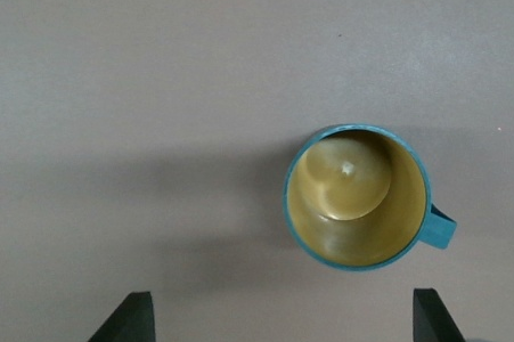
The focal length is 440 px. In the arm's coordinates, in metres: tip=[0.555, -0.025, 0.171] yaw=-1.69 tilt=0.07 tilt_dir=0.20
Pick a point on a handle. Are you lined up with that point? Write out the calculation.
Handle: pixel (438, 229)
Spot straight below the gripper: (295, 237)
Offset right in the image ≈ 0.082 m
Offset up in the image ≈ 0.001 m
Image right, in the arm's axes = (cos(yaw), sin(yaw)) = (cos(-1.69), sin(-1.69)) = (-0.119, -0.993)
Image up, in the arm's axes = (-sin(yaw), cos(yaw)) = (0.993, -0.119)
Move = offset right * image right + offset up * image up = 0.082 * (-0.119, -0.993) + 0.001 * (0.993, -0.119) = (-0.009, -0.082) m
Target = tip + move = (0.555, -0.025) + (-0.009, -0.082) = (0.546, -0.107) m
Length of the move = sqrt((-0.009)^2 + (-0.082)^2) = 0.082 m
Lined up (within 0.02 m)? 0.082 >= 0.02, so no
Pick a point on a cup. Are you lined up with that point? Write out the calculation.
Cup: pixel (357, 195)
Spot straight below the gripper: (295, 237)
Offset right in the image ≈ 0.042 m
Offset up in the image ≈ 0.007 m
Image right, in the arm's axes = (cos(yaw), sin(yaw)) = (cos(-1.69), sin(-1.69)) = (-0.119, -0.993)
Image up, in the arm's axes = (-sin(yaw), cos(yaw)) = (0.993, -0.119)
Move = offset right * image right + offset up * image up = 0.042 * (-0.119, -0.993) + 0.007 * (0.993, -0.119) = (0.002, -0.043) m
Target = tip + move = (0.555, -0.025) + (0.002, -0.043) = (0.557, -0.068) m
Length of the move = sqrt(0.002^2 + (-0.043)^2) = 0.043 m
Lined up (within 0.02 m)? 0.043 >= 0.02, so no
